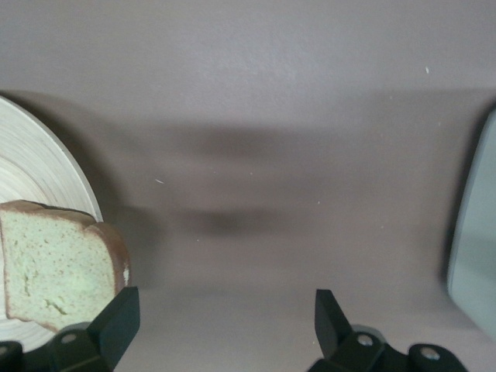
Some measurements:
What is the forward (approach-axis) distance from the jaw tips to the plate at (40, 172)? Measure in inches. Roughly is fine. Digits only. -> 6
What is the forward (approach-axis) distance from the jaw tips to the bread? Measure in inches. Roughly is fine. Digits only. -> 5
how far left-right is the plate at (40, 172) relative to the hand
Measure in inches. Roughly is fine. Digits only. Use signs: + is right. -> -8
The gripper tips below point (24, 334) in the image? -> no
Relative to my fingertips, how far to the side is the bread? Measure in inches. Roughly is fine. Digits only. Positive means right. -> -7
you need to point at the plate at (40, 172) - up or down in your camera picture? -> up
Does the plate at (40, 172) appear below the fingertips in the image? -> no
